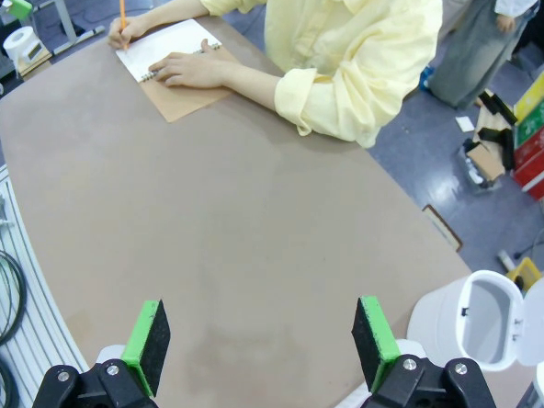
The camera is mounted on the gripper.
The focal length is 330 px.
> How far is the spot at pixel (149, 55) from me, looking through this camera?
Around 661 mm
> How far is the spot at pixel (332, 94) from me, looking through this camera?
Around 548 mm
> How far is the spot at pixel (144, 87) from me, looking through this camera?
Around 620 mm
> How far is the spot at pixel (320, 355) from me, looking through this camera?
Around 441 mm
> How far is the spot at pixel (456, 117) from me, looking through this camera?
Around 2002 mm
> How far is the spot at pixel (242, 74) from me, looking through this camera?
Around 593 mm
